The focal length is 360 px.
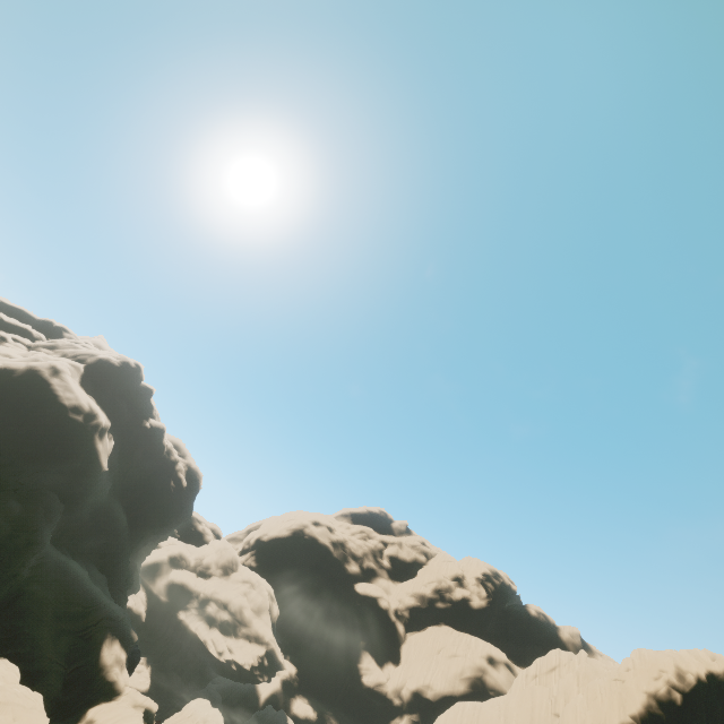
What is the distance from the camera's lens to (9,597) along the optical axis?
102ft

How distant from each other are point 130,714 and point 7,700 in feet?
51.1

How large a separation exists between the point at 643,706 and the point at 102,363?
7171 cm

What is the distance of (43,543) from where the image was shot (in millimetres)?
32656

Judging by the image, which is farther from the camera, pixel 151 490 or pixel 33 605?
pixel 151 490

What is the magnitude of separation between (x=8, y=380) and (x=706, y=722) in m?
73.8

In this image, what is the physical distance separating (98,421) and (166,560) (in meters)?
55.0

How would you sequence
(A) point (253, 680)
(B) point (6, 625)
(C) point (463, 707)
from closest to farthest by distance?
(B) point (6, 625)
(C) point (463, 707)
(A) point (253, 680)

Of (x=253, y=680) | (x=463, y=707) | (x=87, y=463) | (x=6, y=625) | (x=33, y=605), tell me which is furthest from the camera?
(x=253, y=680)

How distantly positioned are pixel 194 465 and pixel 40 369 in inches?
1367

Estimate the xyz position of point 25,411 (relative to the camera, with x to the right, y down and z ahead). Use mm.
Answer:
(-32742, 4788, 35219)

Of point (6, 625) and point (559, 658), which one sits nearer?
point (6, 625)

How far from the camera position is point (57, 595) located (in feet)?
113

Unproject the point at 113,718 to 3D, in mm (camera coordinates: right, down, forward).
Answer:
(-21146, 30395, 30828)

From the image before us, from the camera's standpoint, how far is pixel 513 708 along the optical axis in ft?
167

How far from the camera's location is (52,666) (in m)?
31.3

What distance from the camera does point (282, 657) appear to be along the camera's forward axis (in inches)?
2719

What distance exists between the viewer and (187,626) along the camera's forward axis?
6862 cm

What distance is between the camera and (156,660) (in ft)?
213

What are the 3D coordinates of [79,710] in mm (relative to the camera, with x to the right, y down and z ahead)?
(-24499, 30293, 31422)

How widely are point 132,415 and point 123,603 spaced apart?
82.4 ft

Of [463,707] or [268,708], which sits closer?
[463,707]

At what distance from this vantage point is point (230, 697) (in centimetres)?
7888
